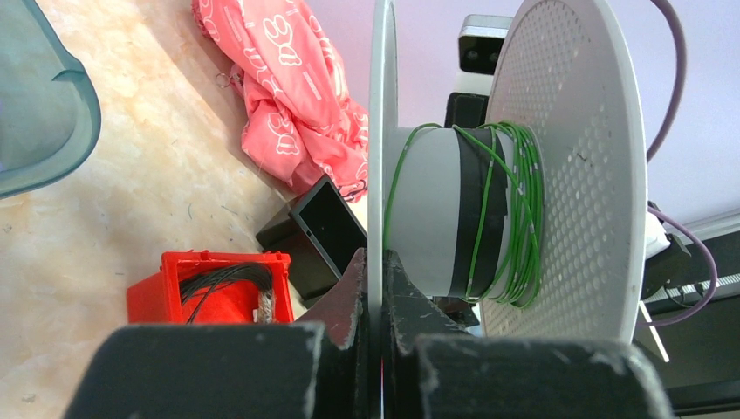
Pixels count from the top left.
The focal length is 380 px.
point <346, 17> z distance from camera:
74.3 cm
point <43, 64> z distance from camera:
27.5 cm
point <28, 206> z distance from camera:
29.4 cm
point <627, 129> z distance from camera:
9.6 cm
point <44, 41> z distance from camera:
27.3 cm
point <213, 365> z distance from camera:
3.2 cm
